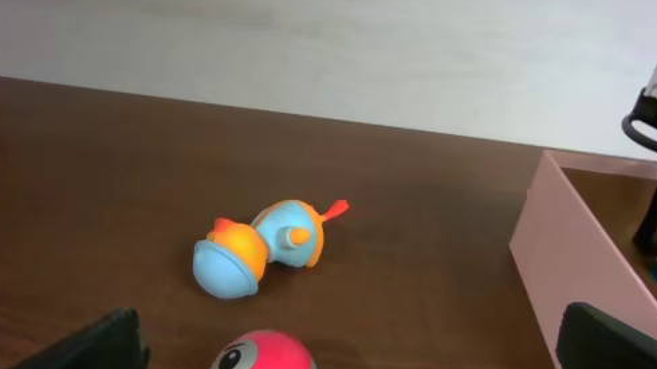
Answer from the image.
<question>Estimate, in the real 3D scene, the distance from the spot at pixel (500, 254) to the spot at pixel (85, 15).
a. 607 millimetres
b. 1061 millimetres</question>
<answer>a. 607 millimetres</answer>
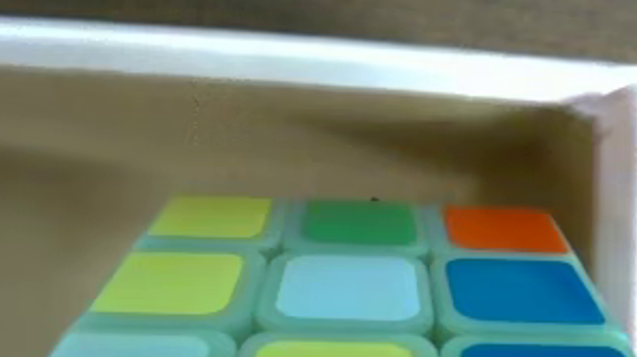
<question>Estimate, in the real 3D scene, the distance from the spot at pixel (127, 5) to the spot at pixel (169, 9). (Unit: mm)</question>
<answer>12 millimetres</answer>
